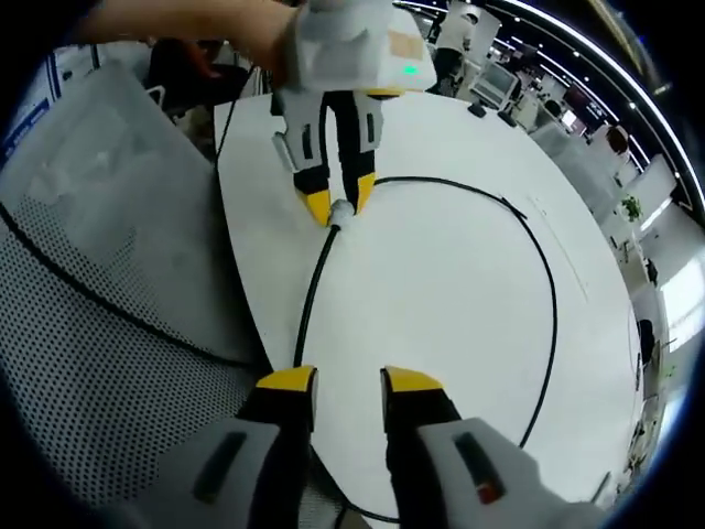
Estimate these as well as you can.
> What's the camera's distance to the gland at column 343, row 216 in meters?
0.200
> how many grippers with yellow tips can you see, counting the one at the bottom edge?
there are two grippers with yellow tips.
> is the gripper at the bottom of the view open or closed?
open
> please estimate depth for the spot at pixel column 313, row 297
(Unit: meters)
0.200
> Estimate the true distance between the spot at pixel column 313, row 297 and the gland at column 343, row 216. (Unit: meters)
0.075
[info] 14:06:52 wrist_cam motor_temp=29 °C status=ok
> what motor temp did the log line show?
the log line showed a motor temp of 29 °C.
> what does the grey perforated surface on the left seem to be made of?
mesh fabric
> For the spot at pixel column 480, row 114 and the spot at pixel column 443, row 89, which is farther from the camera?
spot at pixel column 443, row 89
